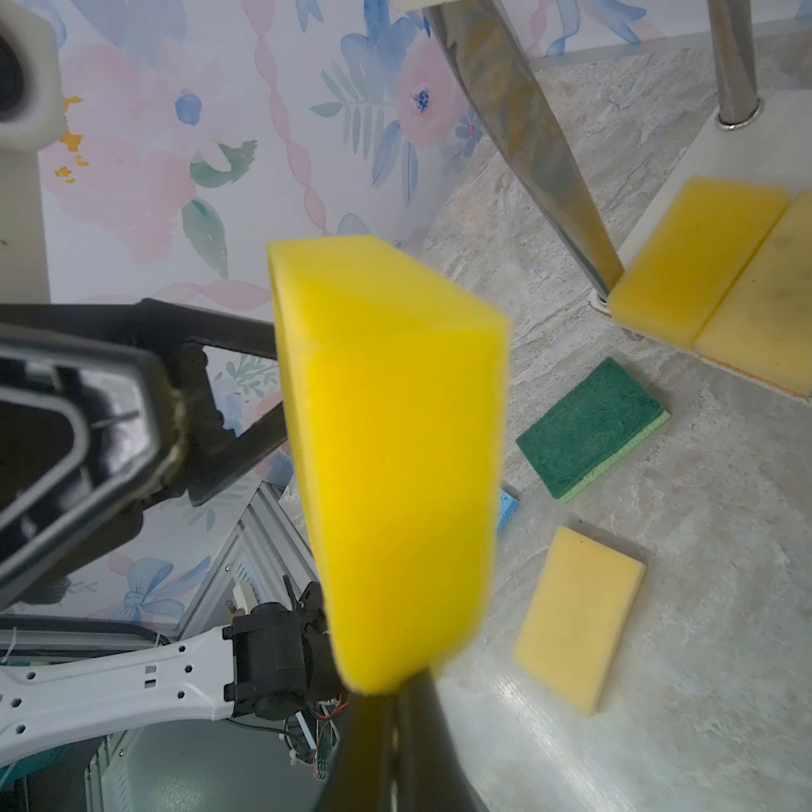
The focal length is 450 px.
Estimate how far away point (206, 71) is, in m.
0.493
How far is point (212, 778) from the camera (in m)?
0.587
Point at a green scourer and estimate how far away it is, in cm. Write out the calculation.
Pixel: (607, 415)
Edges: (539, 476), (639, 386)
Span in the image = √((639 − 539)² + (476 − 386)²) = 135 px
Physical span ≈ 11.5 cm
Distance = focal length × physical span / span in the image = 450 × 11.5 / 135 = 38.3 cm
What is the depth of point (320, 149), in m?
0.595
